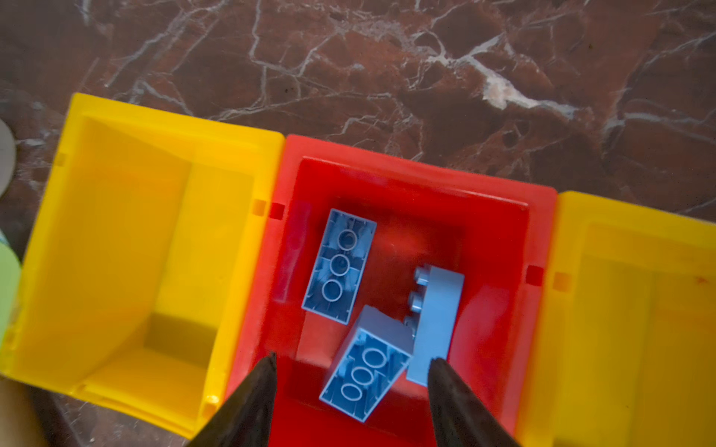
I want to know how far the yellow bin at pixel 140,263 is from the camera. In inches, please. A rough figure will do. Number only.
7

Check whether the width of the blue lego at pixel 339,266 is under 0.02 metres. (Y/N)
N

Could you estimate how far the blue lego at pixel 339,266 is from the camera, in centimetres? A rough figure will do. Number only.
16

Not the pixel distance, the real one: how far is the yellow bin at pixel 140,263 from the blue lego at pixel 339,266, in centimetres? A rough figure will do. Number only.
15

